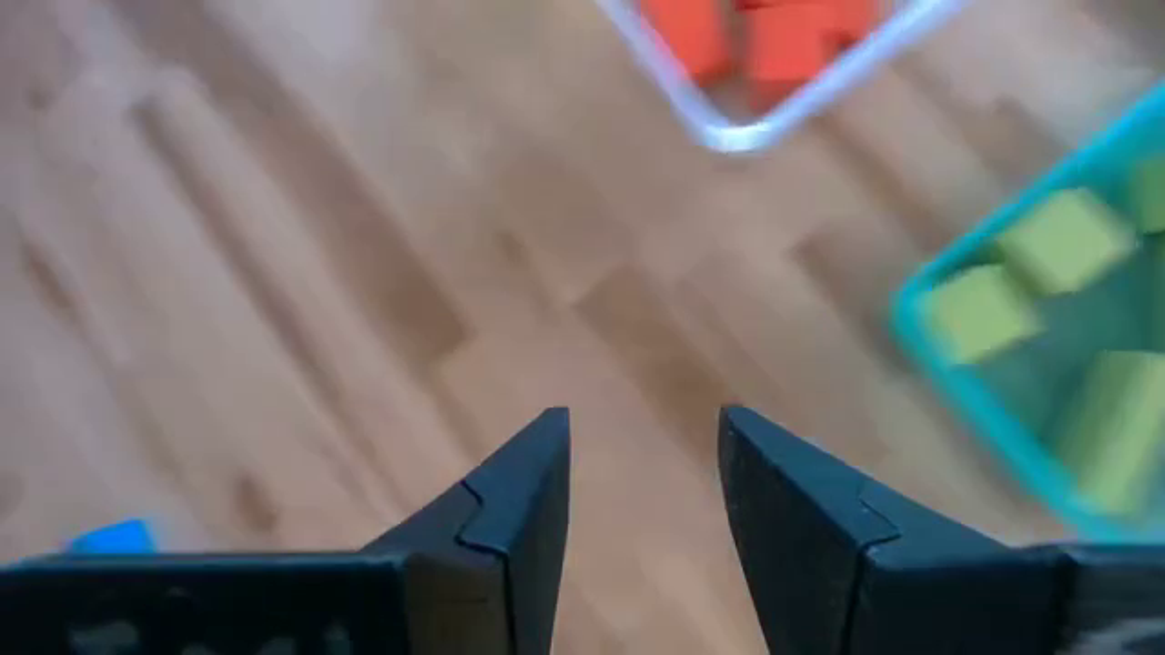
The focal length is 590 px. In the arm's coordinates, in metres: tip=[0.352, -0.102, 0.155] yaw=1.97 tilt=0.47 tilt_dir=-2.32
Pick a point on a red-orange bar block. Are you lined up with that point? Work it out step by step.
Red-orange bar block: at (701, 35)
Going straight down, the gripper lands at: (692, 391)
Error right in the image: about 0.007 m
Error up in the image: about 0.156 m
Image right, in the arm's axes = (cos(yaw), sin(yaw)) = (cos(1.97), sin(1.97)) = (-0.389, 0.921)
Image up, in the arm's axes = (-sin(yaw), cos(yaw)) = (-0.921, -0.389)
Move = error right * image right + error up * image up = 0.007 * (-0.389, 0.921) + 0.156 * (-0.921, -0.389) = (-0.146, -0.054) m
New position = tip + move = (0.352, -0.102) + (-0.146, -0.054) = (0.206, -0.156) m
Length of the move = sqrt((-0.146)^2 + (-0.054)^2) = 0.156 m
Lined up (within 0.02 m)? 0.156 >= 0.02, so no
